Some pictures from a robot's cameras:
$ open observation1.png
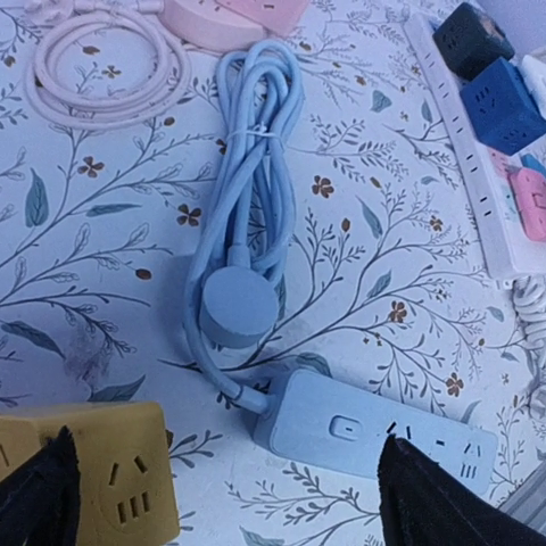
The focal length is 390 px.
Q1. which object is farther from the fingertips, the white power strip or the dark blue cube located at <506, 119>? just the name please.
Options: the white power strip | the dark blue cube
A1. the dark blue cube

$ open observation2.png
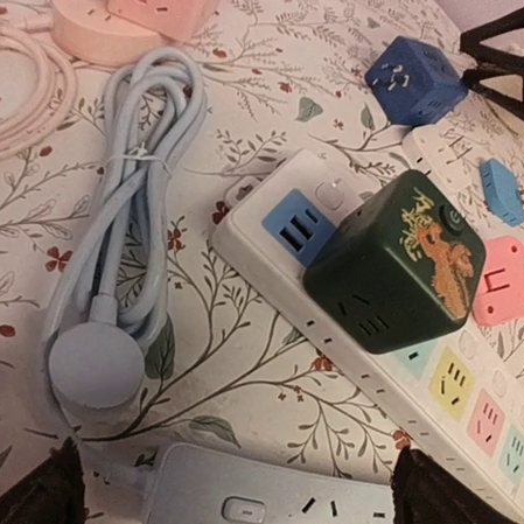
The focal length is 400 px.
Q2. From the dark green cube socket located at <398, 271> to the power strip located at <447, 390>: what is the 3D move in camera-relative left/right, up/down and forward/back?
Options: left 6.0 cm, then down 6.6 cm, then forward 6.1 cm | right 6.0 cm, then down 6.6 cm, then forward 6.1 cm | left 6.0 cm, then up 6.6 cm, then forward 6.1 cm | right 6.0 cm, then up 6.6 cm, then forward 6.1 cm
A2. right 6.0 cm, then down 6.6 cm, then forward 6.1 cm

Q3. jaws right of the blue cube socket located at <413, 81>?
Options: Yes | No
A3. No

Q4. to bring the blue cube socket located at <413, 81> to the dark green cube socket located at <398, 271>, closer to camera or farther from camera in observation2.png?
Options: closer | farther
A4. closer

